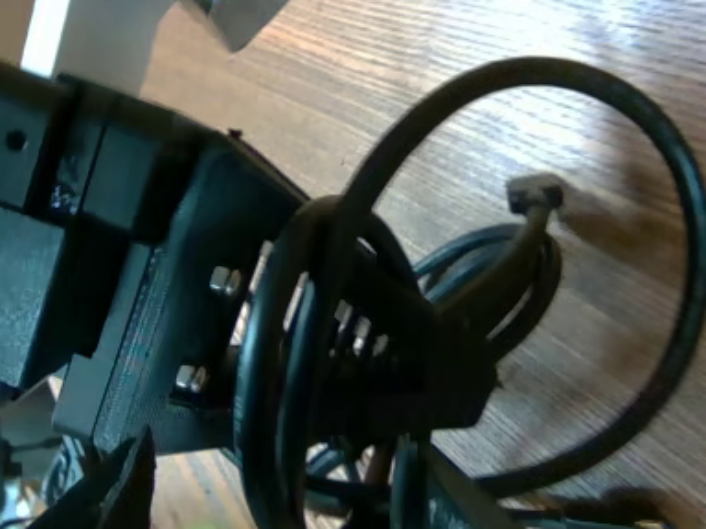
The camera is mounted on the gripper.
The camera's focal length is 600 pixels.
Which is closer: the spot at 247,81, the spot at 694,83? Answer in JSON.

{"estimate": "spot at 694,83"}

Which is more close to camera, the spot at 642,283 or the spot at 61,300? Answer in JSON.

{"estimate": "spot at 61,300"}

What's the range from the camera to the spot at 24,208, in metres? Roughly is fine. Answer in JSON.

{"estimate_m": 0.08}

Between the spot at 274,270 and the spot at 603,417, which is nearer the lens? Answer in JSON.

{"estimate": "spot at 274,270"}

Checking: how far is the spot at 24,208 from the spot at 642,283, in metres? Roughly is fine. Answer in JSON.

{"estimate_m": 0.16}

